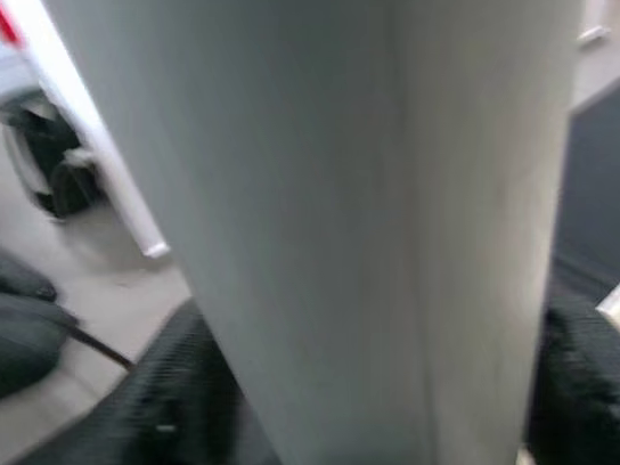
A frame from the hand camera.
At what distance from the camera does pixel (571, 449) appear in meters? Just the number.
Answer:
0.063
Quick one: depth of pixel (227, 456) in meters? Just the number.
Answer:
0.070
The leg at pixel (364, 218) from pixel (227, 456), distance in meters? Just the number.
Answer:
0.046
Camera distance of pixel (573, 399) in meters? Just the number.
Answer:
0.061
